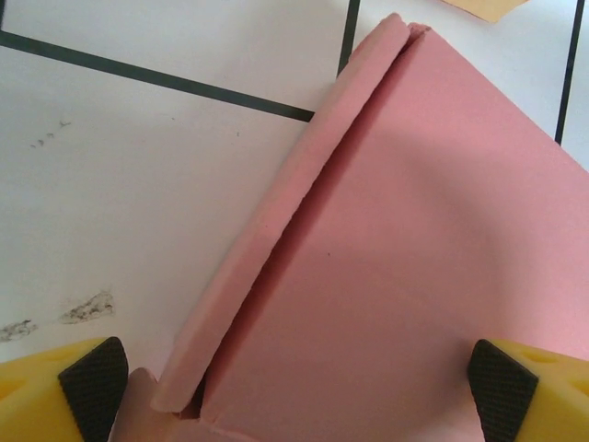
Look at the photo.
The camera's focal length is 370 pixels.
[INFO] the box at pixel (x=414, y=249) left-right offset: Right 0.029 meters.
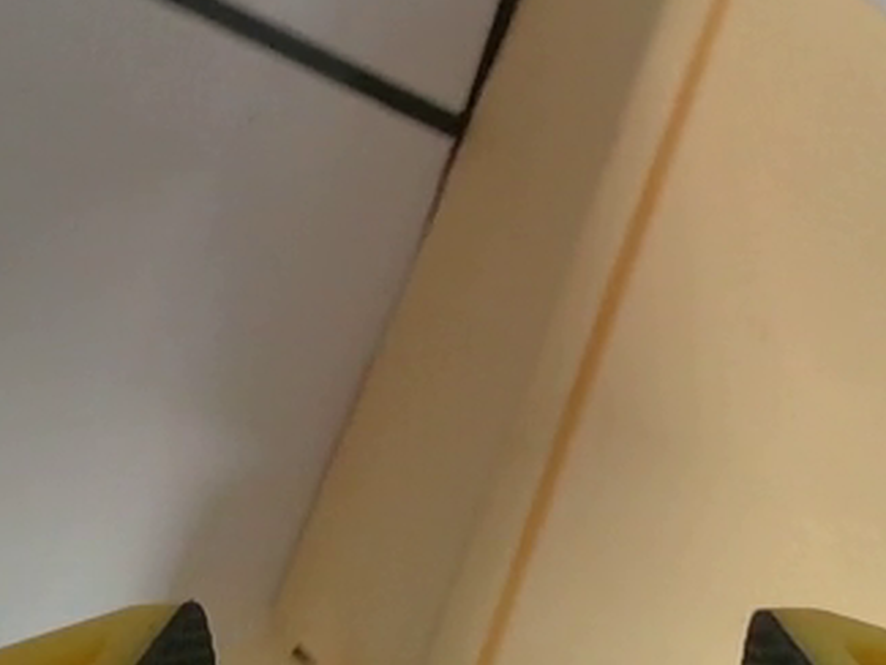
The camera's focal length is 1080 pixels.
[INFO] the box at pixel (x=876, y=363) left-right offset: Right 0.054 meters.
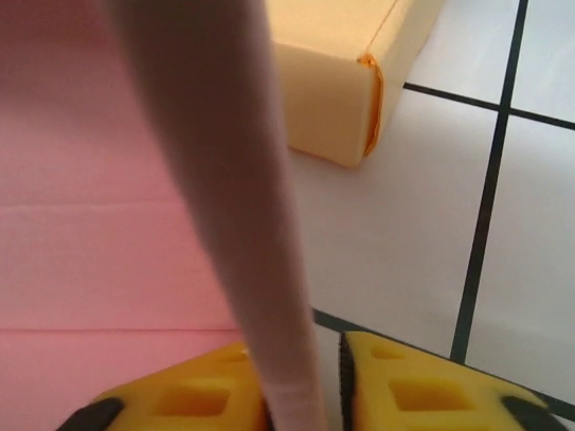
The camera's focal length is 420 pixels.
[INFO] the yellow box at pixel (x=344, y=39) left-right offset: Right 0.009 meters.
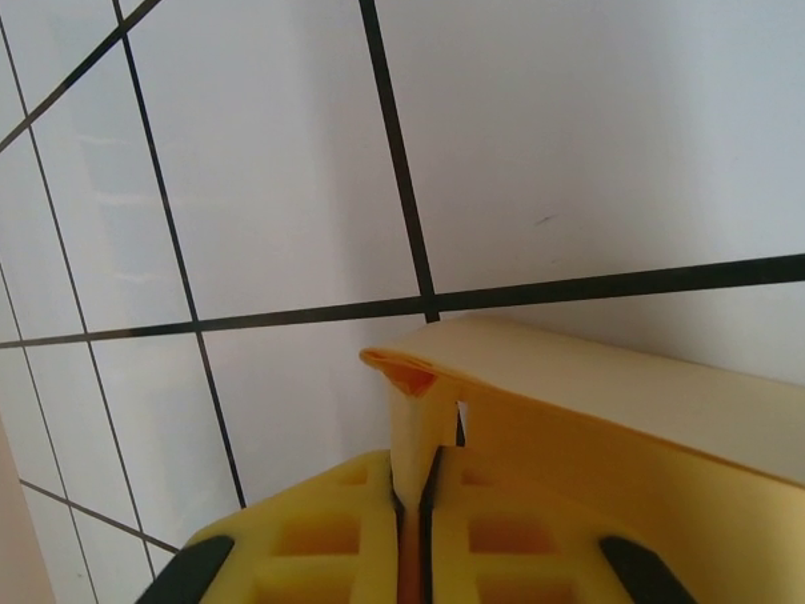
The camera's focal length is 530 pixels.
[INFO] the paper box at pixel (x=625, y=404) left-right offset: Right 0.030 meters.
